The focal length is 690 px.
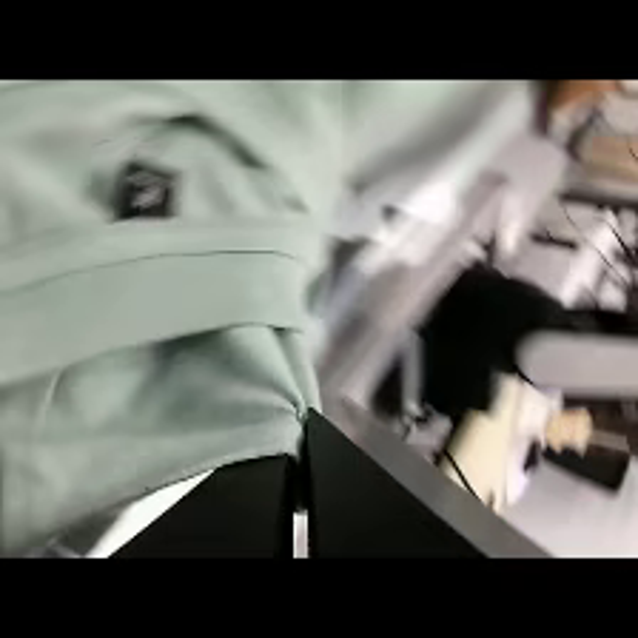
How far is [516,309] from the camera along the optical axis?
552mm

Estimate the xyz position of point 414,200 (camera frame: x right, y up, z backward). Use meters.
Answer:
(0.087, 0.096, -0.509)

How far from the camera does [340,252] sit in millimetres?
454

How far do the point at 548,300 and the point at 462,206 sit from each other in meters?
0.128

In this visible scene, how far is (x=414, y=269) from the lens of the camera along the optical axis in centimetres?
57.3

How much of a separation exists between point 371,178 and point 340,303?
85 mm

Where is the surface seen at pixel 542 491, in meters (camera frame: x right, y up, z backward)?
(0.885, -0.583, -2.467)

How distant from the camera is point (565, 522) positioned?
238.5 centimetres

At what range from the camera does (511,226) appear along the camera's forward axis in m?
0.720

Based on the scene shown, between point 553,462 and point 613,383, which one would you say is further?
point 553,462

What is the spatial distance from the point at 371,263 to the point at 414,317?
9.0cm

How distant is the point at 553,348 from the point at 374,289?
14.8cm

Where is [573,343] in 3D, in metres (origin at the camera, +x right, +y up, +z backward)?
(0.210, -0.010, -0.518)

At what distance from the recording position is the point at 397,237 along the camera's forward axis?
504mm

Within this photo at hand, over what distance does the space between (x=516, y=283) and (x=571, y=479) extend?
2142mm

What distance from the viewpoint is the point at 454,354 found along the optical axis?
58.2 centimetres

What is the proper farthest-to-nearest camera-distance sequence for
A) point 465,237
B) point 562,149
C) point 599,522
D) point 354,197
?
point 599,522 > point 562,149 > point 465,237 > point 354,197

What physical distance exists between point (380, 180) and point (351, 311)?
9.4 centimetres

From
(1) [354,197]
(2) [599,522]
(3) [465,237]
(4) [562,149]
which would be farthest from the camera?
(2) [599,522]

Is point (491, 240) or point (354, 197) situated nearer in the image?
point (354, 197)

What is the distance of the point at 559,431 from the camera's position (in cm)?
175.5

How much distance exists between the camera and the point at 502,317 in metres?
0.553
